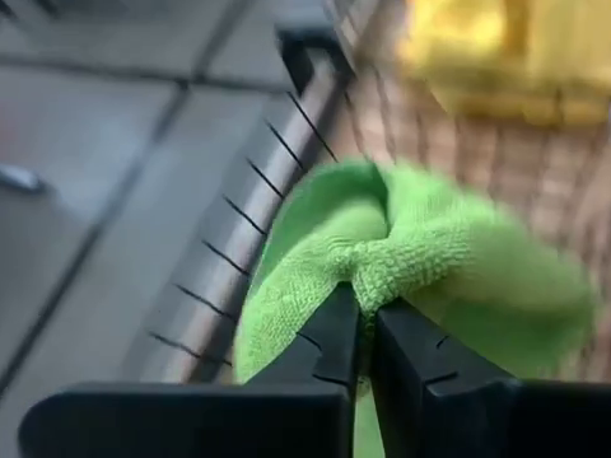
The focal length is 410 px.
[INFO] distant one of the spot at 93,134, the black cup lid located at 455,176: Not in the image
